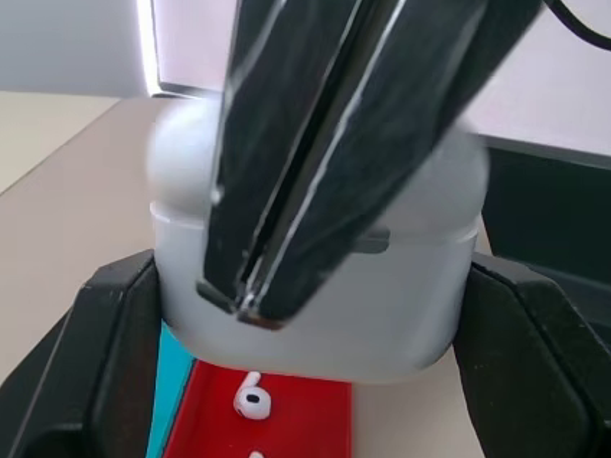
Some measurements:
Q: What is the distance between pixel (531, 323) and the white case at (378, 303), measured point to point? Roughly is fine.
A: Roughly 2 cm in a straight line.
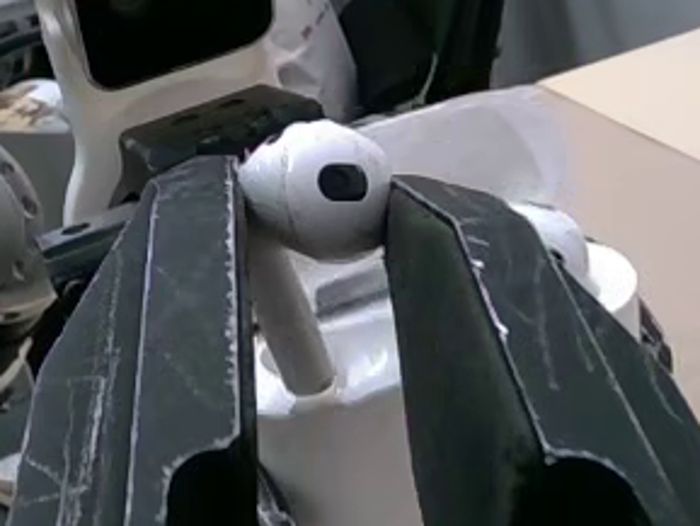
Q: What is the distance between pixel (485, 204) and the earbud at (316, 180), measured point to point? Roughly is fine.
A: Roughly 2 cm in a straight line.
